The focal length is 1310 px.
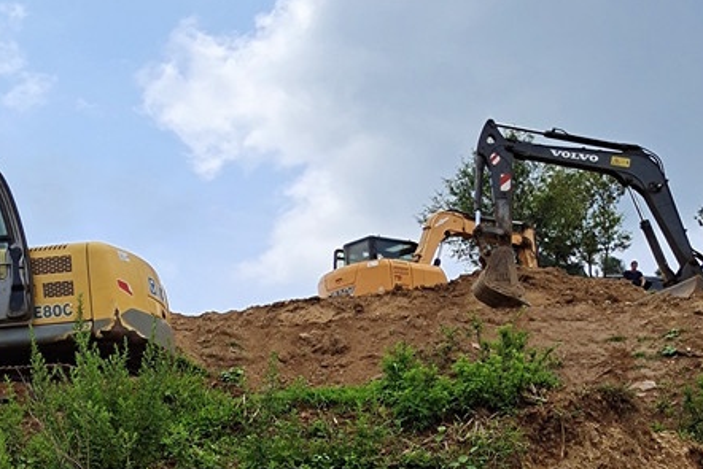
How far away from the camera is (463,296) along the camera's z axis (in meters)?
17.9

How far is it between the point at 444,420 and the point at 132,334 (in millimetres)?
4369

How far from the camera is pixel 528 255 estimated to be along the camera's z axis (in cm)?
2376

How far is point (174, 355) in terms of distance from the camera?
10.1 m

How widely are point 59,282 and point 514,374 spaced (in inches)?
196

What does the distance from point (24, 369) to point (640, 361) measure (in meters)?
6.30

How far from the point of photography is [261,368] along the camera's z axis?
1597 cm

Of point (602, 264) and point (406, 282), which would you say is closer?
point (406, 282)

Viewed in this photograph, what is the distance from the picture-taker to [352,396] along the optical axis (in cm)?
950

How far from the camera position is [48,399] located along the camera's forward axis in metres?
8.02

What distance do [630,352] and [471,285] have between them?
4.56 meters

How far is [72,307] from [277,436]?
459 cm

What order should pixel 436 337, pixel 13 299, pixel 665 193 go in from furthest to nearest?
pixel 665 193, pixel 436 337, pixel 13 299

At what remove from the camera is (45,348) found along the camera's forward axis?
12.2 m

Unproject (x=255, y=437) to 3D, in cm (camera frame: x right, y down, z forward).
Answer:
(-59, 124, 793)

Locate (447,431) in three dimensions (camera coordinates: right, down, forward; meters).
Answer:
(0.63, 1.29, 8.56)

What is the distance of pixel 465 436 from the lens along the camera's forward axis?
8.48 meters

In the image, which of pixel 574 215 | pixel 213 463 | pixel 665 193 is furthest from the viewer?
pixel 574 215

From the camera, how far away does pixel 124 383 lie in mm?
8345

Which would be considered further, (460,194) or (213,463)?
(460,194)

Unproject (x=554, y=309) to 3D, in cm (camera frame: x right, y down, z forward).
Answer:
(256, 95, 1664)

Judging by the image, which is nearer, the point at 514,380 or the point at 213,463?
the point at 213,463

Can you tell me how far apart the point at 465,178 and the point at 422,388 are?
32386 millimetres
